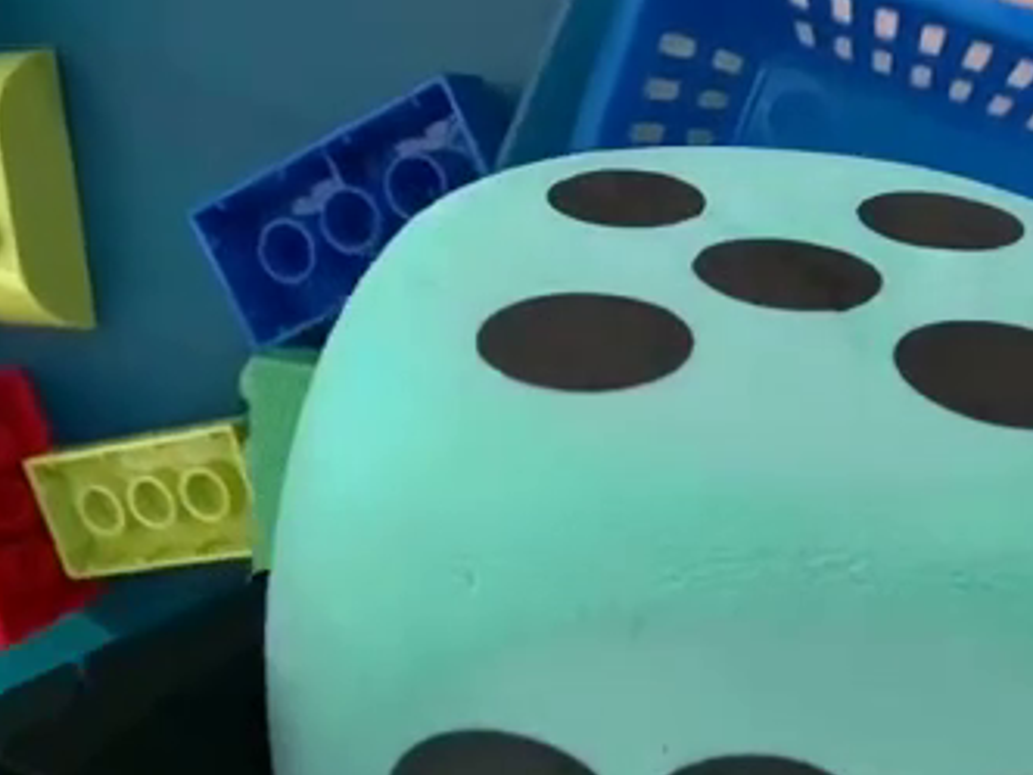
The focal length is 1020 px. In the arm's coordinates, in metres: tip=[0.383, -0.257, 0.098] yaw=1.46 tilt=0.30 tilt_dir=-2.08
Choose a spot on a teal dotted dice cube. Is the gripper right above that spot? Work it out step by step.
Teal dotted dice cube: at (776, 549)
Spot straight below the gripper: (749, 583)
Gap right in the picture ≈ 0.008 m
Gap up in the picture ≈ 0.019 m
Picture right, in the arm's axes = (cos(yaw), sin(yaw)) = (cos(1.46), sin(1.46)) = (0.111, 0.994)
Picture up, in the arm's axes = (-sin(yaw), cos(yaw)) = (-0.994, 0.111)
Move = gap right × picture right + gap up × picture up = 0.008 × (0.111, 0.994) + 0.019 × (-0.994, 0.111) = (-0.018, 0.010) m
Goal = tip + move = (0.383, -0.257) + (-0.018, 0.010) = (0.365, -0.247) m
Length of the move = √((-0.018)² + 0.010²) = 0.021 m
Lined up (within 0.02 m)? 0.021 ≥ 0.02, so no
